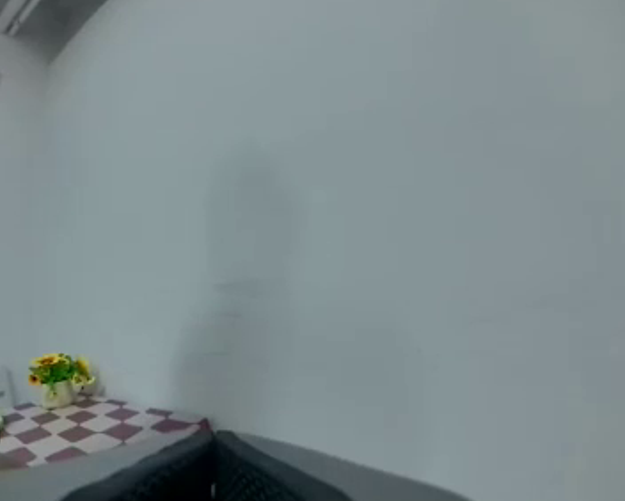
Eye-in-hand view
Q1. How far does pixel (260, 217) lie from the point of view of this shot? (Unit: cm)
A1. 52.4

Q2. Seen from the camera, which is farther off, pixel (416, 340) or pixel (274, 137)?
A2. pixel (274, 137)

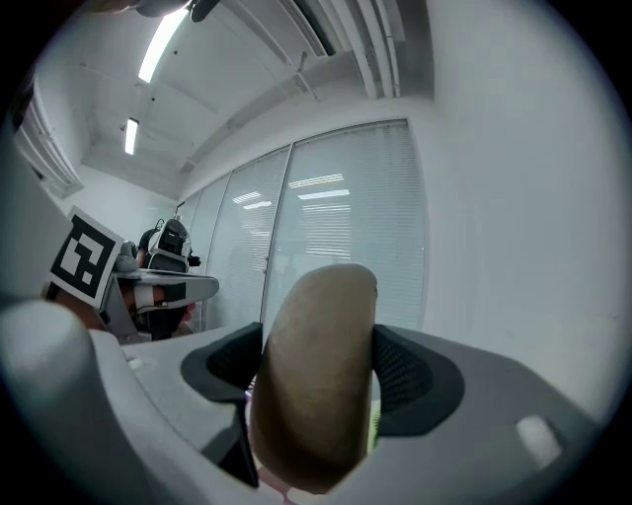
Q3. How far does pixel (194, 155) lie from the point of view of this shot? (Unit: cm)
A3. 246.3

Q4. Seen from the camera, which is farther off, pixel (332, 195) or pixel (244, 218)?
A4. pixel (244, 218)

